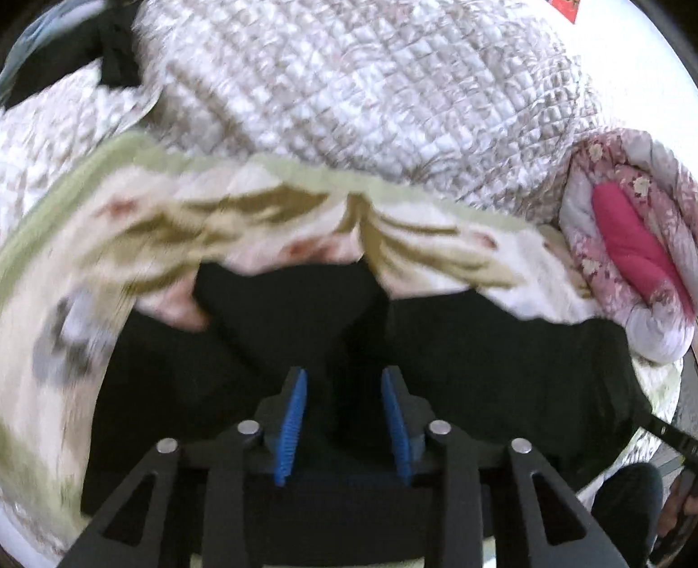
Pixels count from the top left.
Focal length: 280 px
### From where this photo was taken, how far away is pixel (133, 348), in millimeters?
137 mm

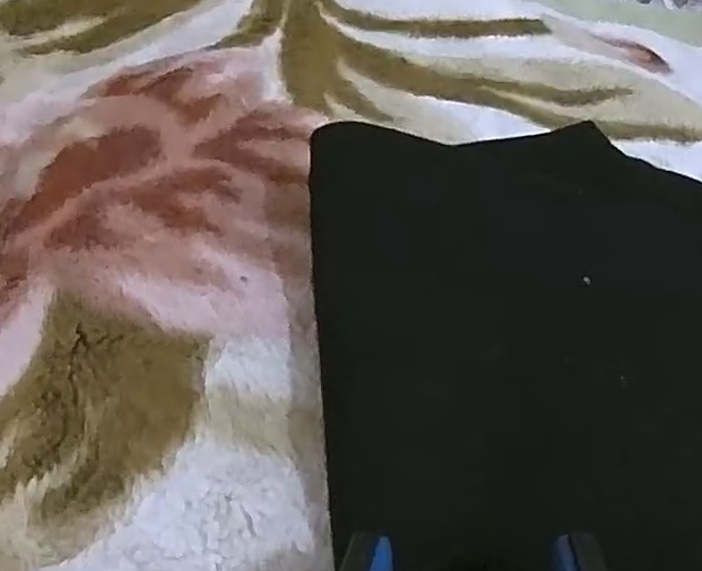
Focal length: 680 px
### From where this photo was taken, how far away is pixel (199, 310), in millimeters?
172 mm

